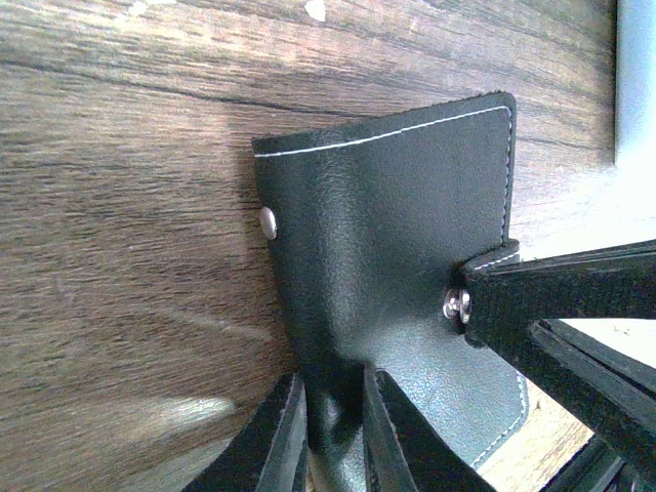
Q1. Quick one: depth of the point at column 627, row 384?
A1. That's 8.3 cm.

Q2. From where this photo was taken, how far away is the point at column 582, row 75?
A2. 17.3 cm from the camera.

Q3. Work out how far the point at column 296, row 124 is from the camera's viewpoint.
A3. Depth: 8.8 cm.

Q4. What's the camera depth reading for the point at column 158, row 134?
A4. Depth: 7.1 cm.

